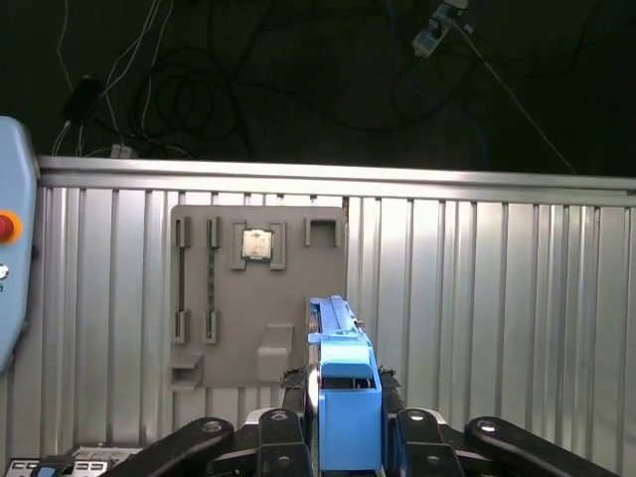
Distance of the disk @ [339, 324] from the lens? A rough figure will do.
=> 18 cm
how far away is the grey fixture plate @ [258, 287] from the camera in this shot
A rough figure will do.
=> 47 cm
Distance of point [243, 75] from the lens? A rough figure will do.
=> 127 cm
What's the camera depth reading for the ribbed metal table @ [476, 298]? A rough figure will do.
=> 48 cm
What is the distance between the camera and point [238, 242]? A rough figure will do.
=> 46 cm
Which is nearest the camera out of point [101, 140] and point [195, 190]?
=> Point [195, 190]
